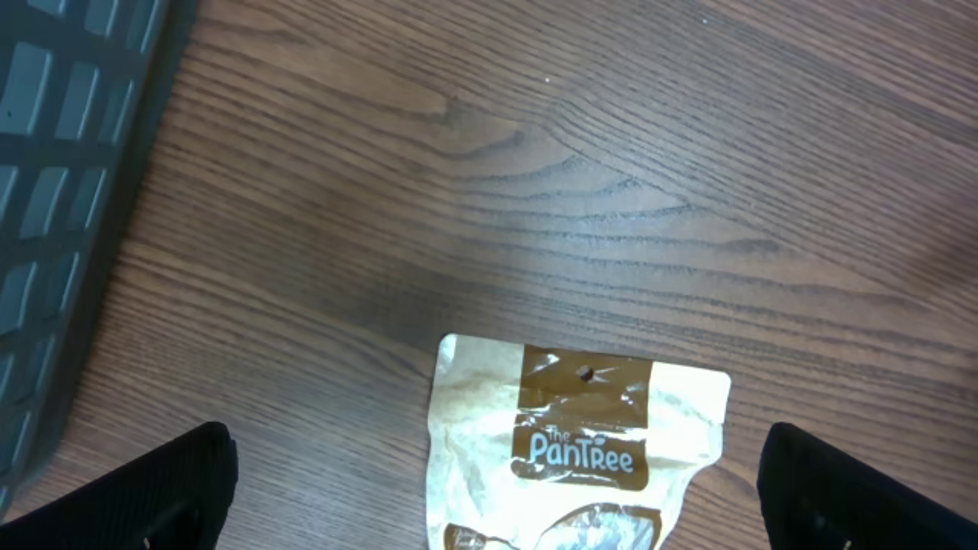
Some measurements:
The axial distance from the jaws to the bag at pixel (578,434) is 13.4 cm.
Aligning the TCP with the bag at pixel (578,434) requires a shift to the right.
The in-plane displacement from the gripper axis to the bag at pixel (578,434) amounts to 4.9 cm to the right and 12.3 cm down.
